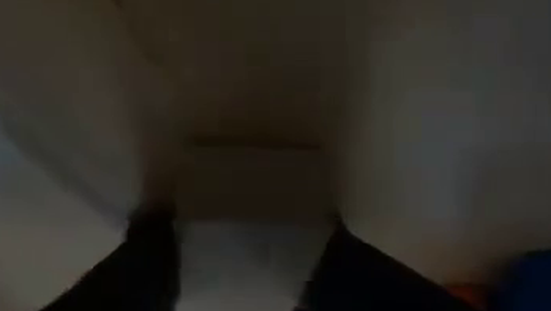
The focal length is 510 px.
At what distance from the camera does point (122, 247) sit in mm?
84

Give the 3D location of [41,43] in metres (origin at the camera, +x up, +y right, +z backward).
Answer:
(0.015, -0.030, -0.063)

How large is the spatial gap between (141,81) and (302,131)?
26 millimetres

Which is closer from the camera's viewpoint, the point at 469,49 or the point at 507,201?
the point at 469,49

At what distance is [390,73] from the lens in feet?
0.238

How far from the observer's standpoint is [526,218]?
105mm

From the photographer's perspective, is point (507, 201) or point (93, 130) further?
point (507, 201)

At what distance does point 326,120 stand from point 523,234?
0.055 m

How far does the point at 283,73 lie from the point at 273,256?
0.032m

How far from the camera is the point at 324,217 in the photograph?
8.0cm

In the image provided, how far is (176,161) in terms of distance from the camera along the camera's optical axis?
3.31 inches

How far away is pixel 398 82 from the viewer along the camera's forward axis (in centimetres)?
7.4

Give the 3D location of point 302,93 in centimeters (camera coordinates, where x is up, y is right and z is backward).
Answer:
(0.9, 0.4, -7.4)

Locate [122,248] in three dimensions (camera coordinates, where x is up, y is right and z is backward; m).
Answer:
(-0.016, -0.026, -0.084)

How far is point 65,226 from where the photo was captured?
9.7 centimetres

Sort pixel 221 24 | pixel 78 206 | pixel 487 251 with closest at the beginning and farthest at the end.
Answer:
pixel 221 24 < pixel 78 206 < pixel 487 251

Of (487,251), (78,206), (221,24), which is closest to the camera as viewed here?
(221,24)

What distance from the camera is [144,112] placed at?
0.245ft

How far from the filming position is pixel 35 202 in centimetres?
9.1

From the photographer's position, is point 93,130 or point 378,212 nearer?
point 93,130

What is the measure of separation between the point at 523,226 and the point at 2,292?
0.118 m

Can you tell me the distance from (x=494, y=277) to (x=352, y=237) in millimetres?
49
